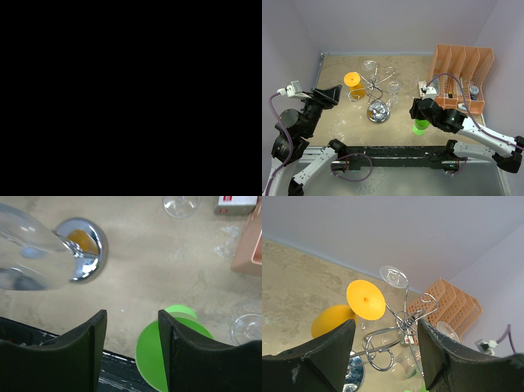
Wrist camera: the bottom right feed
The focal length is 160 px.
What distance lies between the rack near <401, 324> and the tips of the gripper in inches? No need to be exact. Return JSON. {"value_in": 7}
